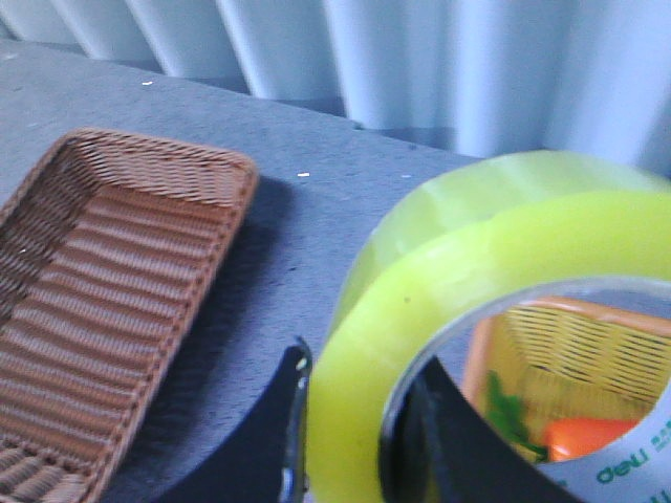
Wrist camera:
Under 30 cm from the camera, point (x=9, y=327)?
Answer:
no
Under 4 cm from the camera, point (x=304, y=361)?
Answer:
no
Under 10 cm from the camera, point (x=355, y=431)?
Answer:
yes
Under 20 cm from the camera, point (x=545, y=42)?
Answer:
no
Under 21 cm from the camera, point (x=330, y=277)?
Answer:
no
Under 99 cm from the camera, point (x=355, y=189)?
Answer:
yes
